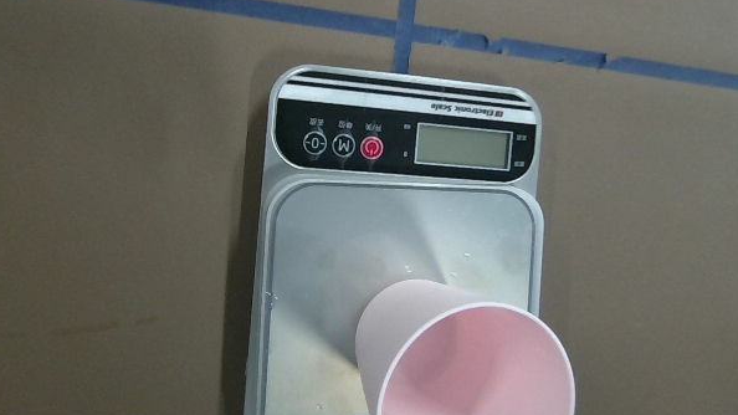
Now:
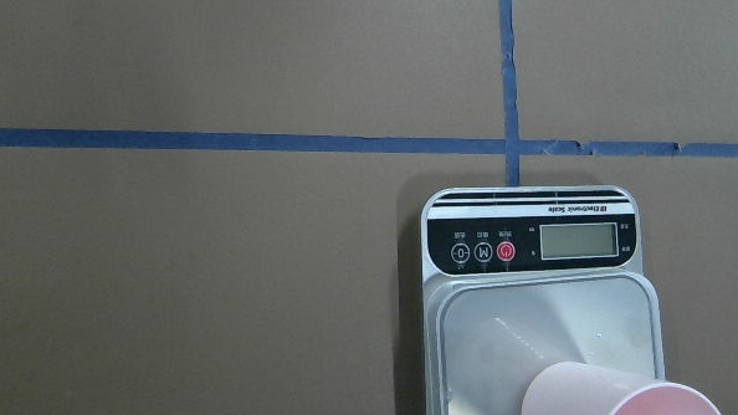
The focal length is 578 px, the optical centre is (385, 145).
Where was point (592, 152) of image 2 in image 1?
[501, 50]
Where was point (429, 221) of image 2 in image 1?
[280, 101]
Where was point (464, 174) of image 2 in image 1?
[339, 55]
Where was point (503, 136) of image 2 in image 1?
[395, 16]
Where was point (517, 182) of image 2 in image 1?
[404, 72]
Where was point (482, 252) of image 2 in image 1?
[342, 146]
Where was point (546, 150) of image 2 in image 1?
[445, 41]
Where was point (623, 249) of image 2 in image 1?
[515, 163]
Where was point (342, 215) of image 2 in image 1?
[180, 83]
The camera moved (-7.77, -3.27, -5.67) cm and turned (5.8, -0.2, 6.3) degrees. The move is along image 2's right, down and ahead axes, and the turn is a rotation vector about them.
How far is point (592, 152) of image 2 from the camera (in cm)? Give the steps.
Same point in image 1: (501, 50)
Lens distortion: small
With the camera's turn undone = (501, 50) rotated by (-5.8, 0.2, -6.3) degrees = (494, 97)
Shift in x = 494 − 592 = -98 px
Pixels from centre = 494 − 385 = 109 px
Depth = (focal length × move right − pixels from centre × move ahead) / shift = (578 × (-7.77) − 109 × (-5.67)) / (-98) = (-4491.06 − (-618.03)) / (-98) = -3873.03 / (-98) = 39.5 cm
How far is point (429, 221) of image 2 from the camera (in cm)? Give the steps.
Same point in image 1: (280, 101)
Lens distortion: small
With the camera's turn undone = (280, 101) rotated by (-5.8, 0.2, -6.3) degrees = (281, 171)
Shift in x = 281 − 429 = -148 px
Pixels from centre = 281 − 385 = -104 px
Depth = (focal length × move right − pixels from centre × move ahead) / shift = (578 × (-7.77) − (-104) × (-5.67)) / (-148) = (-4491.06 − 589.68) / (-148) = -5080.74 / (-148) = 34.3 cm
